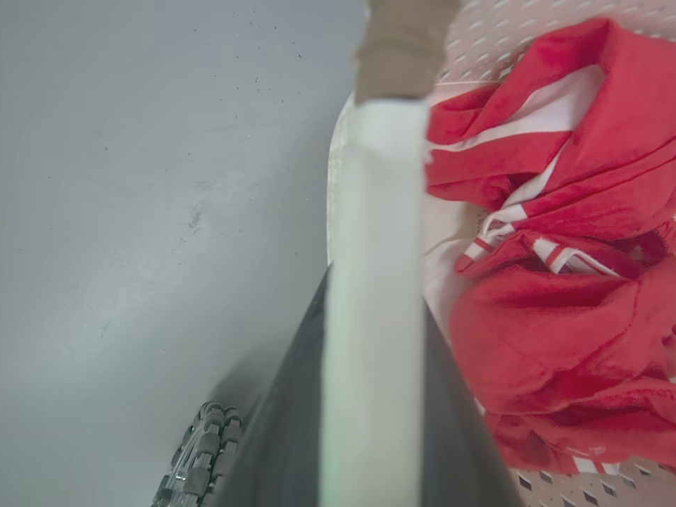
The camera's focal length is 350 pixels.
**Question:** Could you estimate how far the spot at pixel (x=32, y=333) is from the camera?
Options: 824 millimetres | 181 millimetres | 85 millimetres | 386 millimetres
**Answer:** 386 millimetres

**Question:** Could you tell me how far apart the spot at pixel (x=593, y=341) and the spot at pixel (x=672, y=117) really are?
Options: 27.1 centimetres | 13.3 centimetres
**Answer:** 13.3 centimetres

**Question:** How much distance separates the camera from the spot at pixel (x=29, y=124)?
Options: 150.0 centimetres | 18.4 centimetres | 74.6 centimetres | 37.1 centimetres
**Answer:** 37.1 centimetres

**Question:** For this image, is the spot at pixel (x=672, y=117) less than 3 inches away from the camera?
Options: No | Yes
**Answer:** No

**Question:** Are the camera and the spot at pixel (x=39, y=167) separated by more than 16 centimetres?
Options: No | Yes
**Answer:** Yes

